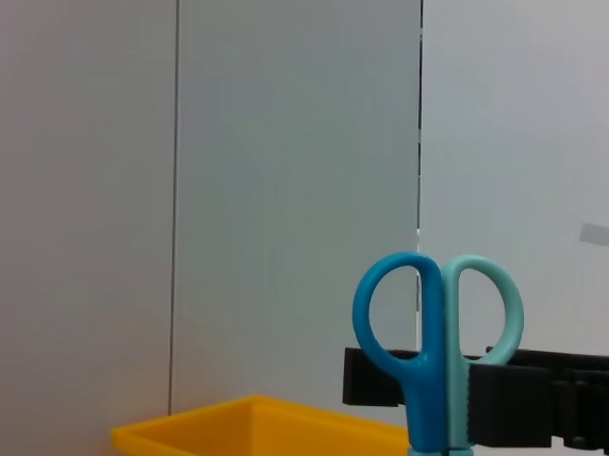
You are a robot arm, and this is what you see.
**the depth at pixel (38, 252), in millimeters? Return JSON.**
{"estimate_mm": 393}

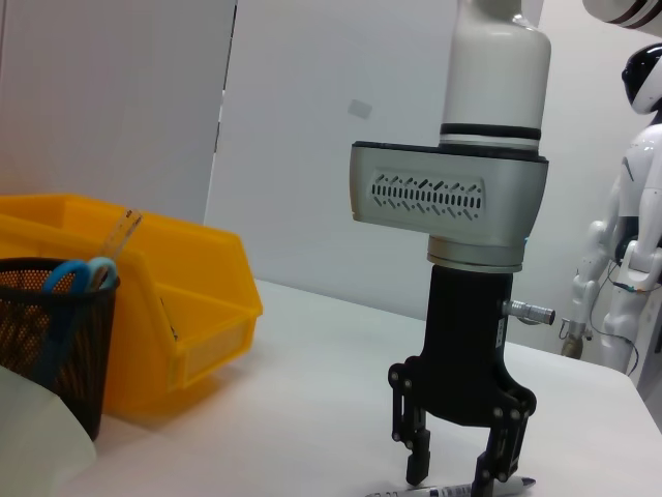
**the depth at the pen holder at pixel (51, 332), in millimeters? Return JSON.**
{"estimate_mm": 365}

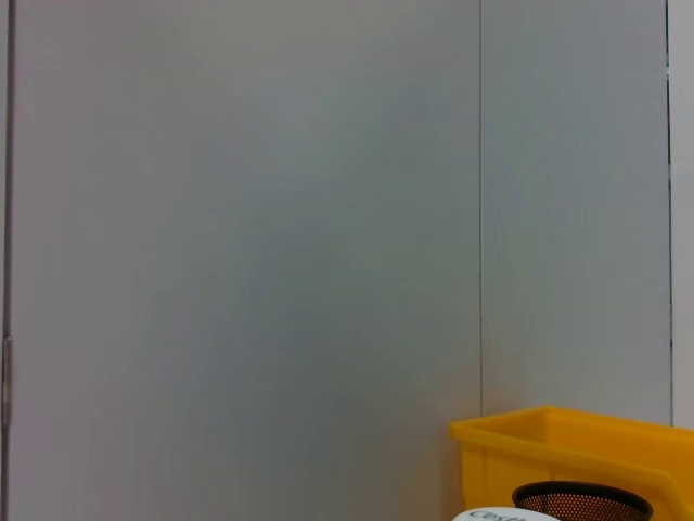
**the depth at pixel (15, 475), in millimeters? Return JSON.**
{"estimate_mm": 348}

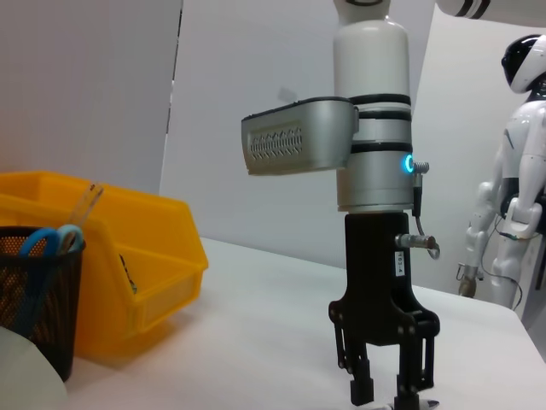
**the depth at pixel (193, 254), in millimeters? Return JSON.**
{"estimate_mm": 533}

